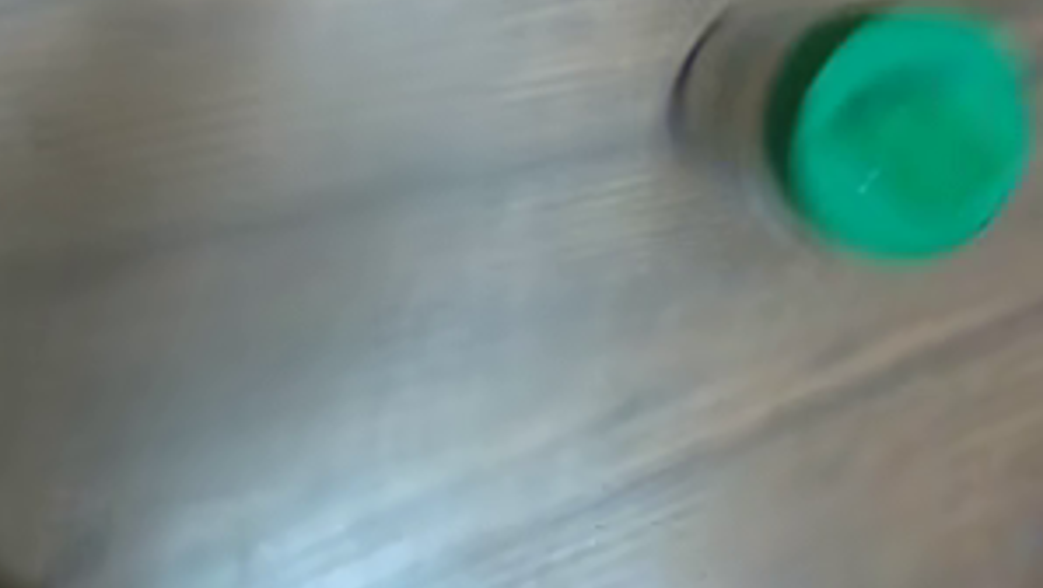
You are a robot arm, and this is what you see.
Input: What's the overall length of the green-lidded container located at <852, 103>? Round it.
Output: About 10 centimeters.
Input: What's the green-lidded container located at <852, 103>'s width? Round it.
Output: I'd estimate 6 centimeters.
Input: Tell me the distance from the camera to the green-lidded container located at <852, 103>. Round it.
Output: 29 centimeters or so.
